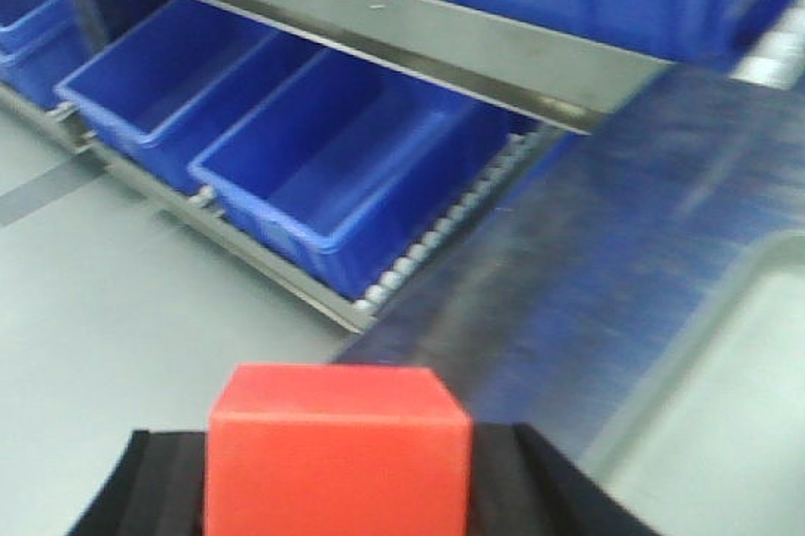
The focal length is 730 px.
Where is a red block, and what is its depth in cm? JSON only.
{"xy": [339, 518], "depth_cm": 9.6}
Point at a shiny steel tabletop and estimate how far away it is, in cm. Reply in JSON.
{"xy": [597, 272], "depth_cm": 42.4}
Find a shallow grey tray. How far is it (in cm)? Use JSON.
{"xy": [731, 392], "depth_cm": 37.1}
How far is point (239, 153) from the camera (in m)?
1.236
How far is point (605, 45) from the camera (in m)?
0.584
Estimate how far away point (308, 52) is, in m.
1.409
